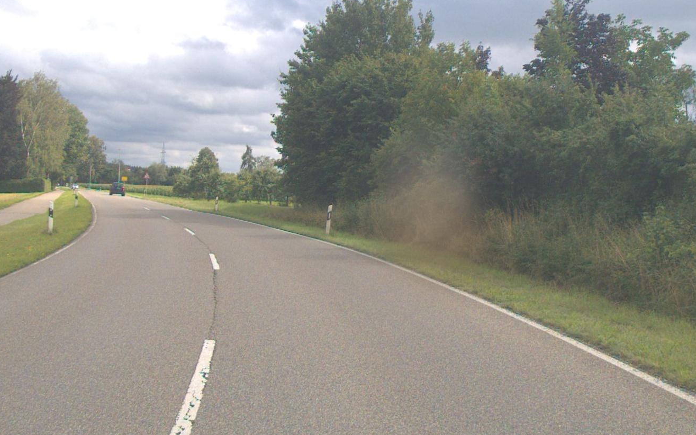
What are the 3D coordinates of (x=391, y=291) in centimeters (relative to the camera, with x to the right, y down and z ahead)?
(69, 110, 1349)

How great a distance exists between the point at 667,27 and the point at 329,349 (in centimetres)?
3438

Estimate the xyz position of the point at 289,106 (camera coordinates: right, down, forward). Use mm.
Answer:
(-3355, -6120, 49204)

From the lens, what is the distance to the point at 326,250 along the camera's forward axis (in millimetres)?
22014

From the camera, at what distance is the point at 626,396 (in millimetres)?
6641

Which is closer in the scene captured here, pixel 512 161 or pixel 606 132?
pixel 606 132

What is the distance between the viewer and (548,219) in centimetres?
1851

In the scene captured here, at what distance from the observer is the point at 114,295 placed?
42.1 ft

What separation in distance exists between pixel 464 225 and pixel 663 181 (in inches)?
269

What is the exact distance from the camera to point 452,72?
29.5m

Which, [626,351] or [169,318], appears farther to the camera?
[169,318]

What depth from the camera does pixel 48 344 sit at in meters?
8.78

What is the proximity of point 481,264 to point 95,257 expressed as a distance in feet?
28.6

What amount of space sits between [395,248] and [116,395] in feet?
52.8

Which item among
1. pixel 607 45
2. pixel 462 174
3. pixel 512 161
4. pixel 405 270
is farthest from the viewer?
pixel 607 45

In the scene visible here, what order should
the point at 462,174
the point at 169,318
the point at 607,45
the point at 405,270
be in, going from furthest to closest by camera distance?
the point at 607,45
the point at 462,174
the point at 405,270
the point at 169,318

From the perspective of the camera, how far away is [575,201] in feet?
58.5

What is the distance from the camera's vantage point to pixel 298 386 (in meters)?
6.91

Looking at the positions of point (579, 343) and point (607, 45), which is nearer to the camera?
point (579, 343)

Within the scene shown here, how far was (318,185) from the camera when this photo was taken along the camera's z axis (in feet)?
140

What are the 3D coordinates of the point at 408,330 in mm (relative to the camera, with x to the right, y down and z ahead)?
(681, 1215, 9728)

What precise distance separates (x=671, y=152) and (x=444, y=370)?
9.20 metres

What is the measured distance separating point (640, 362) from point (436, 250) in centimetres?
1456
